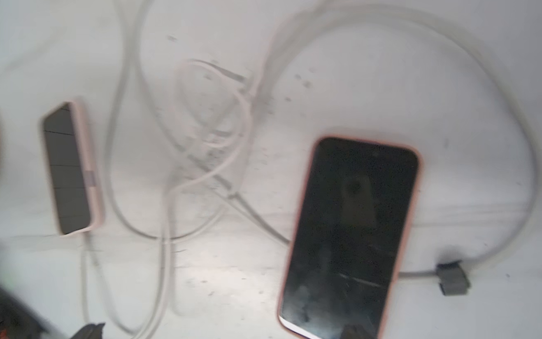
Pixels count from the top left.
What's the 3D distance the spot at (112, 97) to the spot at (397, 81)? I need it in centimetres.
The spot at (397, 81) lies at a distance from the spot at (112, 97) of about 28.4 cm.
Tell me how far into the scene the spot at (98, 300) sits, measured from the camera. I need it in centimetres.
The z-distance from the camera to the spot at (98, 300) is 29.8 cm.
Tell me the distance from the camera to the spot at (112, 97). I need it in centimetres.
The spot at (112, 97) has a depth from the camera of 29.7 cm.
